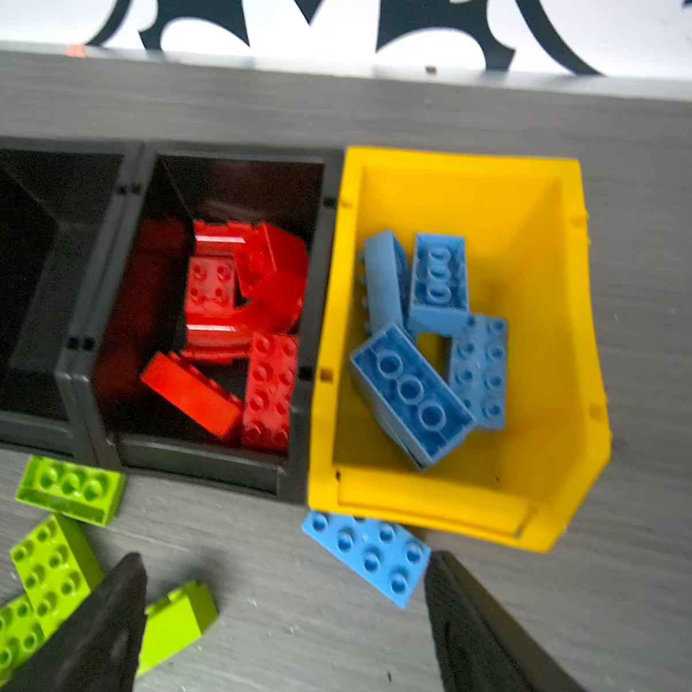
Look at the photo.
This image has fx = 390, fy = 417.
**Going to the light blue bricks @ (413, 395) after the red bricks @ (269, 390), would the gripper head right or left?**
Right.

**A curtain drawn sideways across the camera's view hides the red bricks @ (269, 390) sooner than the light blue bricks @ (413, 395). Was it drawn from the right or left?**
Left.

